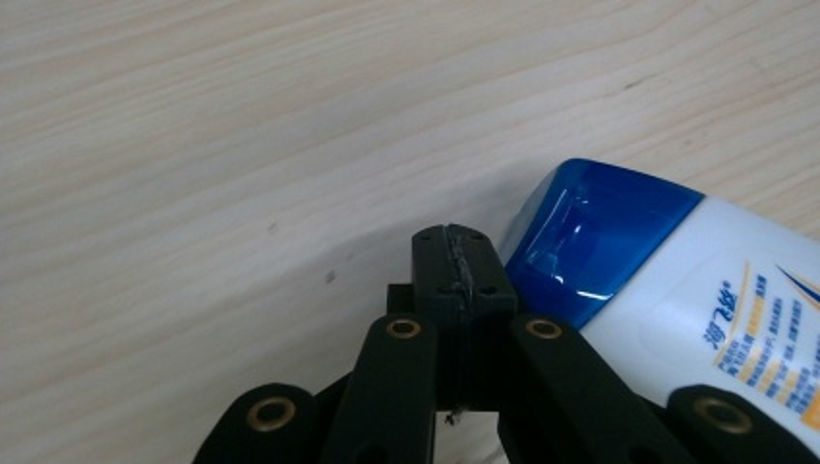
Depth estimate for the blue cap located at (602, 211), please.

The depth is 10.1 cm.

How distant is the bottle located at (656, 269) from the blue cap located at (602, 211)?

About 1.8 cm.

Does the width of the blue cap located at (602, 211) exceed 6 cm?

no

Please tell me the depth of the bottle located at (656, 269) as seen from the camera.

9.5 cm, roughly.

